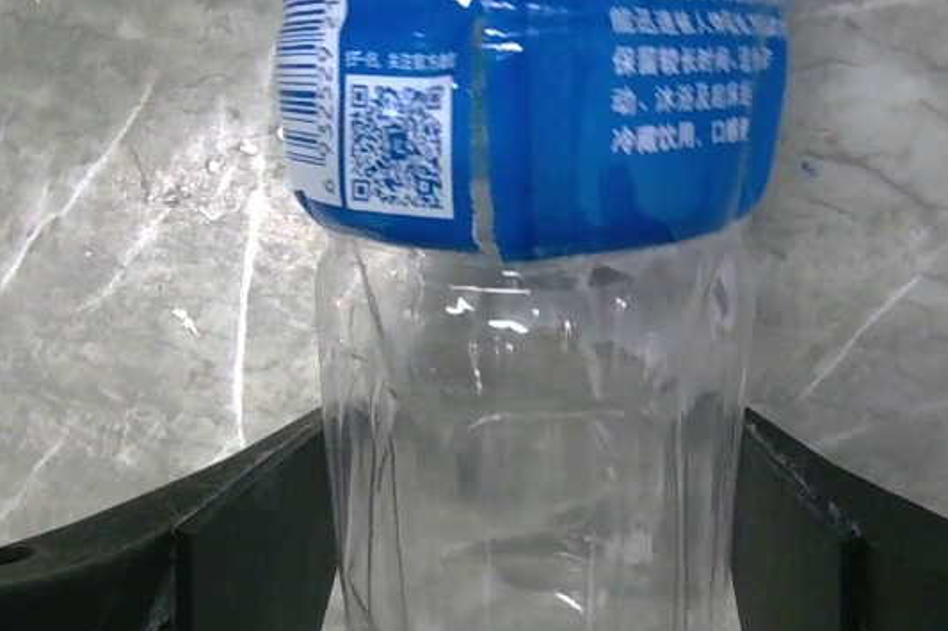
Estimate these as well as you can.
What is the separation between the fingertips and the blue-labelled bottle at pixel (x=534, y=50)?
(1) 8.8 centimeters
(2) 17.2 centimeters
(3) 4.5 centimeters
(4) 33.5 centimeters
1
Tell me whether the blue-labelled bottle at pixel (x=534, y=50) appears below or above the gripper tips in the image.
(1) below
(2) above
2
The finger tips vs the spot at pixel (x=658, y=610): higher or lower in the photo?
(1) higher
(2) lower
1
